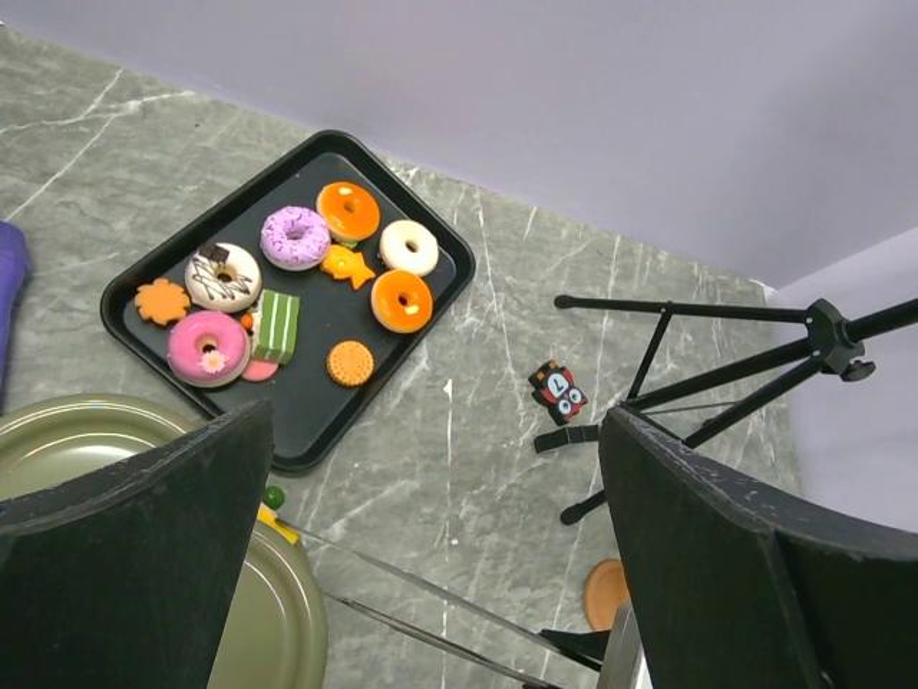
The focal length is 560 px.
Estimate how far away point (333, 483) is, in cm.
53.6
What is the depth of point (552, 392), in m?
0.668
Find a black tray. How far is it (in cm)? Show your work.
Location: (313, 409)
Opposite edges: (205, 213), (394, 371)
Apparent size = sqrt((394 - 205)^2 + (371 - 213)^2) = 246 px
Real size ≈ 24.0 cm
Distance from the camera = focal length * real size / apparent size = 560 * 24.0 / 246 = 54.6 cm
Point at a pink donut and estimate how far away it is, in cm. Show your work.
Location: (208, 345)
Opposite edges: (204, 387), (212, 311)
Apparent size = sqrt((212 - 204)^2 + (387 - 311)^2) = 76 px
Real size ≈ 6.9 cm
Distance from the camera = focal length * real size / apparent size = 560 * 6.9 / 76 = 50.8 cm
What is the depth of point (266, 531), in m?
0.250
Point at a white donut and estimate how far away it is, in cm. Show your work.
Location: (409, 247)
Opposite edges: (380, 239), (438, 253)
Apparent size = sqrt((438 - 380)^2 + (253 - 239)^2) = 60 px
Real size ≈ 6.9 cm
Distance from the camera = focal length * real size / apparent size = 560 * 6.9 / 60 = 64.4 cm
